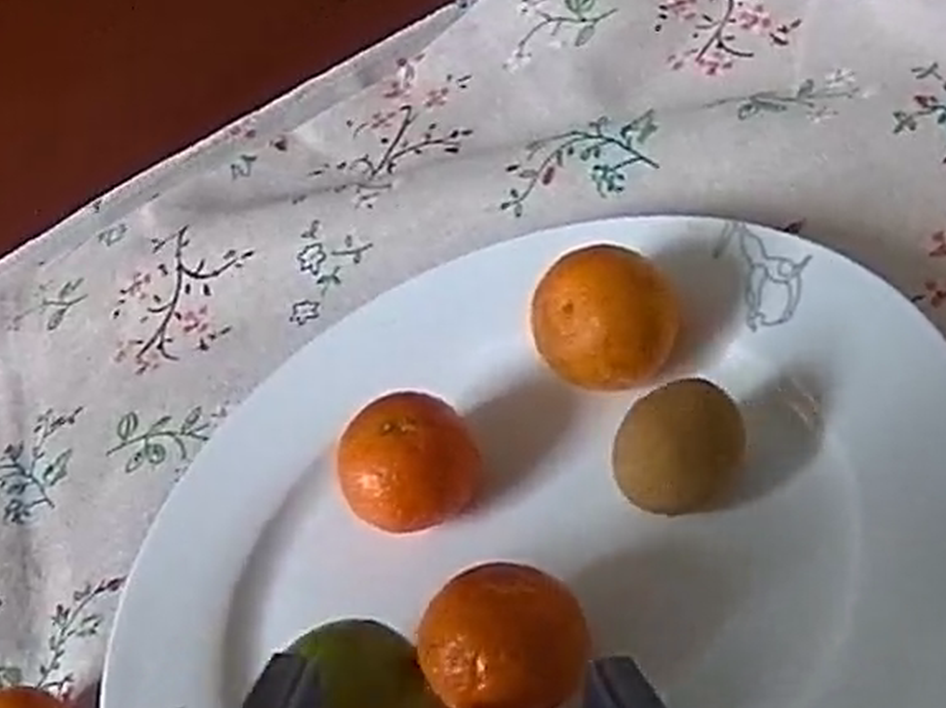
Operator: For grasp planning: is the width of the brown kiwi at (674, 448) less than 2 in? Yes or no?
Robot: yes
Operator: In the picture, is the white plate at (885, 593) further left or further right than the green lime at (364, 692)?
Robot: right
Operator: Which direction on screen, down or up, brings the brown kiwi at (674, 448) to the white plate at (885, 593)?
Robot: down
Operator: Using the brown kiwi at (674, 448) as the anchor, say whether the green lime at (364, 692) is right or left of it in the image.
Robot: left
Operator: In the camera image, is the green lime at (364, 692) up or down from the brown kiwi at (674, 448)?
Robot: down
